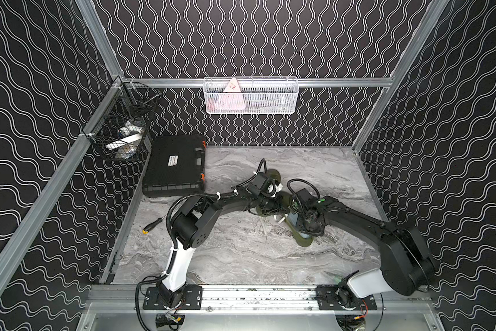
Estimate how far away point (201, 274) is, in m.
0.815
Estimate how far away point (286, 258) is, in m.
0.851
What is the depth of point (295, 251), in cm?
86.9
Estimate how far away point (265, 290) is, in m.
0.785
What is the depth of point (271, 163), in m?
1.161
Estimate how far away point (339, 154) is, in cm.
120.6
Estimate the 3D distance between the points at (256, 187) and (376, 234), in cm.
40.3
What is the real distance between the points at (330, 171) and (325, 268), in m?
0.496
